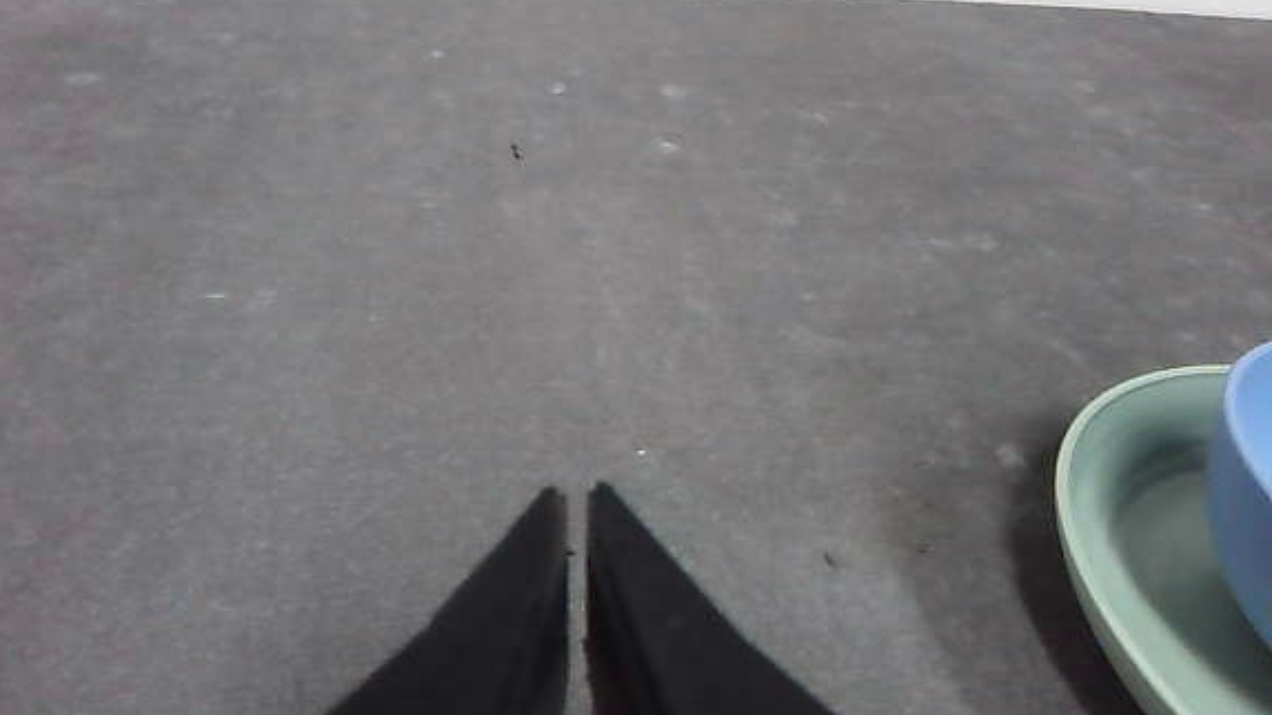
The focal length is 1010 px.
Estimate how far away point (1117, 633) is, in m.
0.235
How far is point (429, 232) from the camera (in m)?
0.411
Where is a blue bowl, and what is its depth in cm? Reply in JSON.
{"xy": [1239, 460], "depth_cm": 23.8}
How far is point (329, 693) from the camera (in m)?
0.233
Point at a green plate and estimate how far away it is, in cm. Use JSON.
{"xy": [1155, 600], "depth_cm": 27.7}
